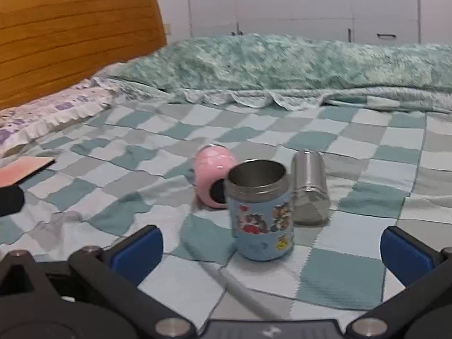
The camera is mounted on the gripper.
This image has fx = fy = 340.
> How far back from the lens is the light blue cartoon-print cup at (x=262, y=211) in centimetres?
37.8 cm
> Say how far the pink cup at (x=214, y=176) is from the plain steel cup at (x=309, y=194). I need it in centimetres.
15.0 cm
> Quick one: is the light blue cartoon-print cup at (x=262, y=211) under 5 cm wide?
no
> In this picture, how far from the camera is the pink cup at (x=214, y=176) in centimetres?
51.7 cm
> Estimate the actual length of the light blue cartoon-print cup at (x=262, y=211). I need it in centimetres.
13.1 cm
